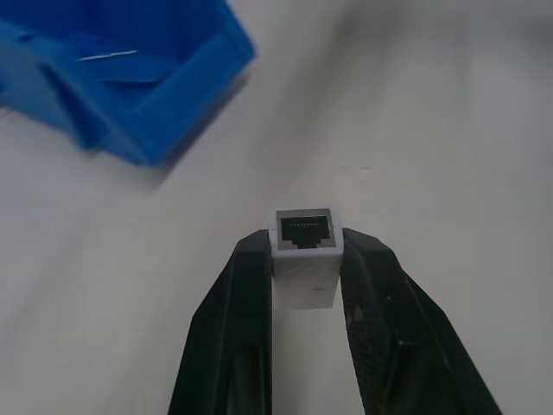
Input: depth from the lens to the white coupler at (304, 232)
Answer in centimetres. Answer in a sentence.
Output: The white coupler at (304, 232) is at a depth of 9.0 cm.
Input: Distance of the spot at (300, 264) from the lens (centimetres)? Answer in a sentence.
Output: Looking through the camera, the spot at (300, 264) is about 9.1 cm away.
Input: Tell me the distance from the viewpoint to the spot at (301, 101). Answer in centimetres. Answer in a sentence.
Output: The distance from the camera to the spot at (301, 101) is 25.0 cm.
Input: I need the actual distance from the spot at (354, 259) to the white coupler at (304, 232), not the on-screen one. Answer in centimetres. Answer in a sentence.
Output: The distance from the spot at (354, 259) to the white coupler at (304, 232) is 1.6 cm.
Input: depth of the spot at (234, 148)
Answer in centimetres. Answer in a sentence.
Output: The range from the camera to the spot at (234, 148) is 22.6 cm.
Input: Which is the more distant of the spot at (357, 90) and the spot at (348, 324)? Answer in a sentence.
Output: Of the two, the spot at (357, 90) and the spot at (348, 324), the farther is the spot at (357, 90).
